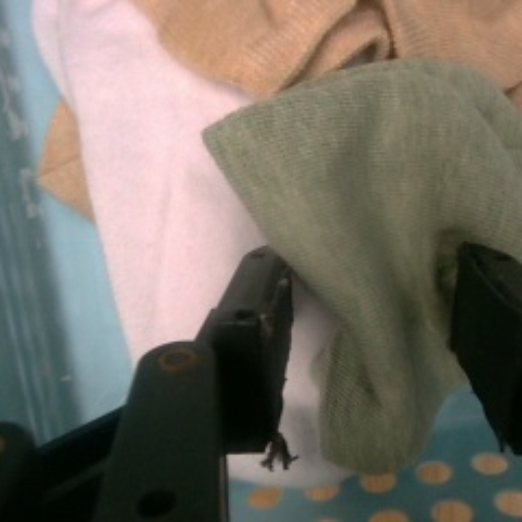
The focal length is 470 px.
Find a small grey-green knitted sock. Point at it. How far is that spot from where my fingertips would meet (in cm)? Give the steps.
Where the fingertips would meet: at (365, 288), depth ≈ 11.2 cm
Small grey-green knitted sock: at (377, 164), depth ≈ 9.4 cm
Forward = object depth − fingertip depth = 9.4 − 11.2 = -1.8 cm
Right of the fingertips ≈ 0.1 cm
Down from the fingertips ≈ -2.6 cm
Distance = √(forward² + right² + down²) = √((-1.8)² + 0.1² + (-2.6)²) = 3.2 cm
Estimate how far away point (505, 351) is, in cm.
7.3
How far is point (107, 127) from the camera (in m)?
0.109
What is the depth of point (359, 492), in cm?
12.2
